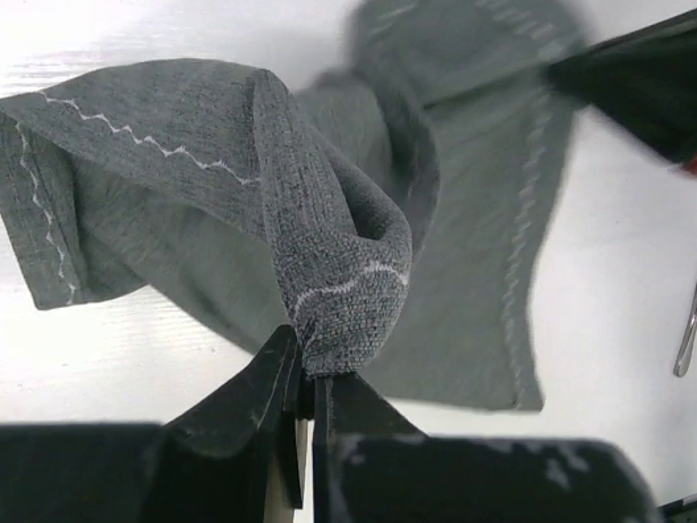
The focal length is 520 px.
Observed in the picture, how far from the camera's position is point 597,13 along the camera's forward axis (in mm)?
415

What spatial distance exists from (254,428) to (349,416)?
15 mm

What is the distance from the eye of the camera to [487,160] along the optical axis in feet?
1.284

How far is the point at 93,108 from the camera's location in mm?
225

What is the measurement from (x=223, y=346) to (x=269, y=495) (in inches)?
12.99

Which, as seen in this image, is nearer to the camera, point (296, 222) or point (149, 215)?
point (296, 222)

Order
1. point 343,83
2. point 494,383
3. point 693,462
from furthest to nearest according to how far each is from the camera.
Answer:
1. point 693,462
2. point 494,383
3. point 343,83

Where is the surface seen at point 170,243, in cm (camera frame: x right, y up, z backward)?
(-11.3, 1.1, -32.4)

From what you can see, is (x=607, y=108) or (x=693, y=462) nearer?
(x=607, y=108)

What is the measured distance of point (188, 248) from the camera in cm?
32.8

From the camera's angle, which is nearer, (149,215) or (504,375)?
(149,215)

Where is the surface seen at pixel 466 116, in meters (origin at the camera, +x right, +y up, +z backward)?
(0.081, 0.099, -0.361)

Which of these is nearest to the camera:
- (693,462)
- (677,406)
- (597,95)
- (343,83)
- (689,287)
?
(597,95)

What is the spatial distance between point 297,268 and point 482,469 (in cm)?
8.7

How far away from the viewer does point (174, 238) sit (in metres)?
0.324

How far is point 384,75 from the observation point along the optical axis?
0.351 metres

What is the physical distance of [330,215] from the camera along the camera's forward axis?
12.4 cm

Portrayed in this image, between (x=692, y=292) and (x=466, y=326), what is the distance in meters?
0.280

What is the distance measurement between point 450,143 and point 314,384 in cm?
30.0

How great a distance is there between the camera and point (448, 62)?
0.351m

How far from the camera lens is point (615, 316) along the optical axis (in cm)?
52.2

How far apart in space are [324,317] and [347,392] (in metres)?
0.022

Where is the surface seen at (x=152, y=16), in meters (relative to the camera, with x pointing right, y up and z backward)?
(-0.117, 0.146, -0.307)
